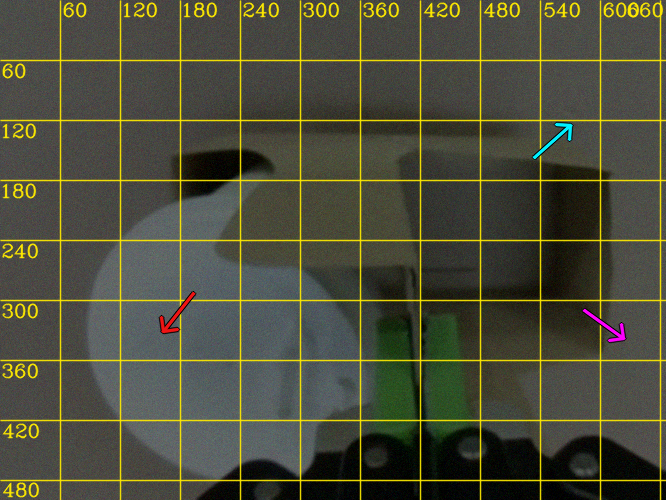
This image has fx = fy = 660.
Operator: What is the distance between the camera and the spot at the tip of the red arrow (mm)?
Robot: 259 mm
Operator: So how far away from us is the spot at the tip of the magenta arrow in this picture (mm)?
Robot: 409 mm
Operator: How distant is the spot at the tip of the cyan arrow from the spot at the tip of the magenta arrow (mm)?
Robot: 148 mm
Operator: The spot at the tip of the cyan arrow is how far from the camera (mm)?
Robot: 380 mm
